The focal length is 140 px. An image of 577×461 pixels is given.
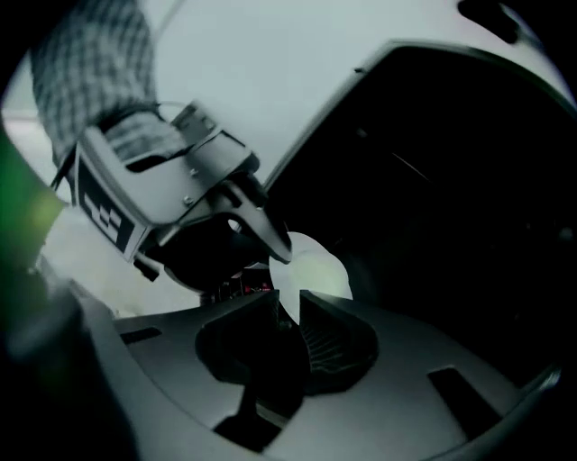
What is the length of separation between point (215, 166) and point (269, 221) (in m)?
0.065

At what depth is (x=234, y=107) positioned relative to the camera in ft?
0.970

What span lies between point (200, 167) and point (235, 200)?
3.8 centimetres

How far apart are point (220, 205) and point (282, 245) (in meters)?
0.069

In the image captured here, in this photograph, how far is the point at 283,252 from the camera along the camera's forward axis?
0.448 feet

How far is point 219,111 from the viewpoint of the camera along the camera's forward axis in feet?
0.970

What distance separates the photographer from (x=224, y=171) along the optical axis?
0.295ft

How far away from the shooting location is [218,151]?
0.090 metres

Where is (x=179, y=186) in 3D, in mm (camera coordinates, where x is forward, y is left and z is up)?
(71, 69, 26)

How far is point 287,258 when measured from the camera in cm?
13.8

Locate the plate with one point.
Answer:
(317, 269)

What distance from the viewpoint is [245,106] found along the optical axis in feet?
0.971

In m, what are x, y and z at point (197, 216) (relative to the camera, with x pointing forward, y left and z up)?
(0.079, 0.059, 0.007)

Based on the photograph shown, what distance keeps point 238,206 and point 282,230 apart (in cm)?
5.1

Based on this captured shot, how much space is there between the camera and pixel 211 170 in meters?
0.085
